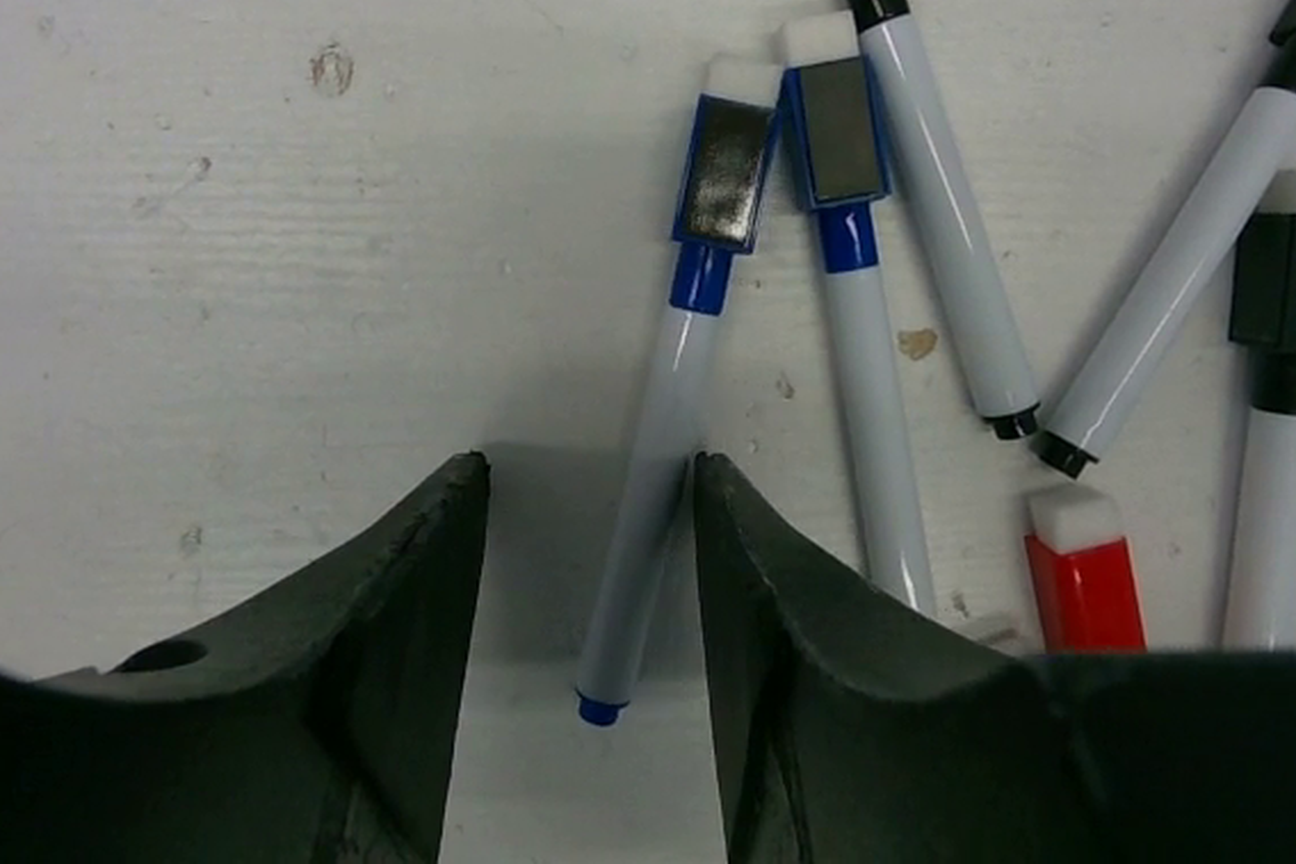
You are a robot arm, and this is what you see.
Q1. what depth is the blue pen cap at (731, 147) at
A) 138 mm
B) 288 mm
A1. A)

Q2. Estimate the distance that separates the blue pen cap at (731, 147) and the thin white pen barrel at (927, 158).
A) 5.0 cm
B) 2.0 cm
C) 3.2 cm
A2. C)

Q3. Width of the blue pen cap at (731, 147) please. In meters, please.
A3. 0.012 m

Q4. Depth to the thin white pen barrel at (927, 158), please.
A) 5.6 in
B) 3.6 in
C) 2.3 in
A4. A)

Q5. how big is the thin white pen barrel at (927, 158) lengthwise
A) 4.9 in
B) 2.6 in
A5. B)

